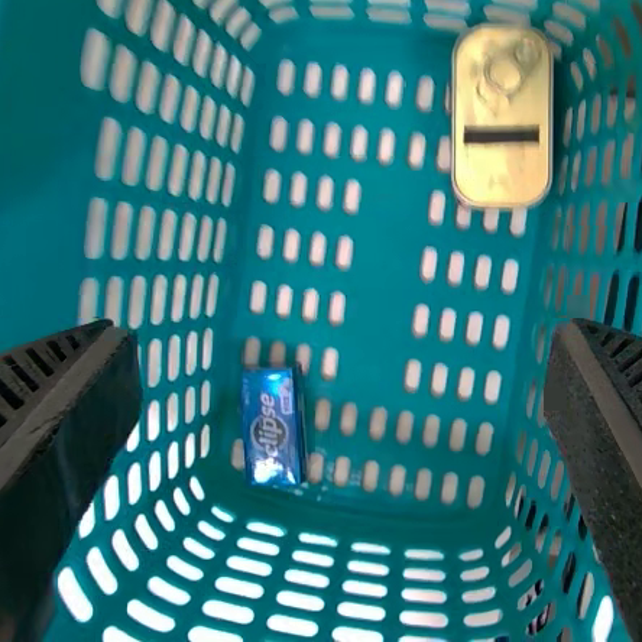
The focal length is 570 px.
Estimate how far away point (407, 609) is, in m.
0.308
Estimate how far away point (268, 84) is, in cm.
36.6
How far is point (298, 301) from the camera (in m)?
0.380
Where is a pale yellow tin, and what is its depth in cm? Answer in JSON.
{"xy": [501, 158], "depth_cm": 31.8}
